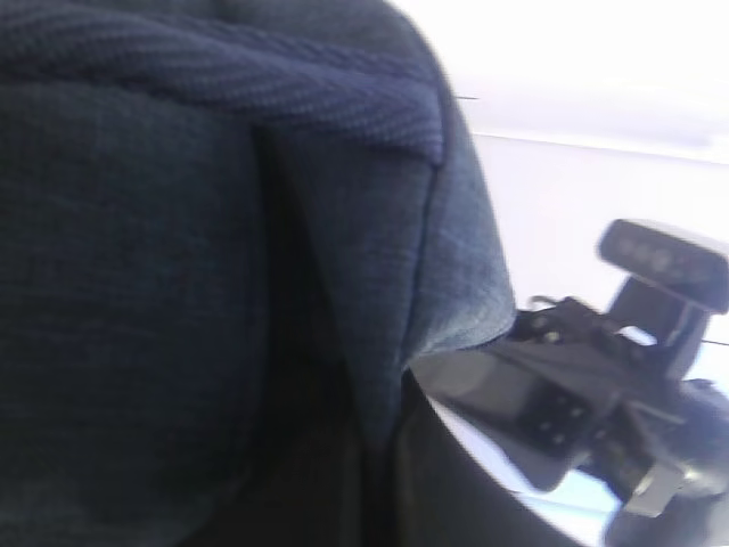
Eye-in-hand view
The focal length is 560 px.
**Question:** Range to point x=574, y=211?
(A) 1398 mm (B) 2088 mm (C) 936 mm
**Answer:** (C)

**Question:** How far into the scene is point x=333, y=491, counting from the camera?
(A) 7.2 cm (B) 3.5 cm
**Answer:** (A)

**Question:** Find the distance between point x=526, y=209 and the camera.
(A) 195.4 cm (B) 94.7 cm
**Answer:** (B)

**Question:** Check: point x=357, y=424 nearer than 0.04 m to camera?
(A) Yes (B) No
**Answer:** (B)

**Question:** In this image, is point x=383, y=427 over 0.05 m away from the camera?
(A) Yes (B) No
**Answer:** (A)

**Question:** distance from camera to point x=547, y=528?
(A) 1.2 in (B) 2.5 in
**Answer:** (B)

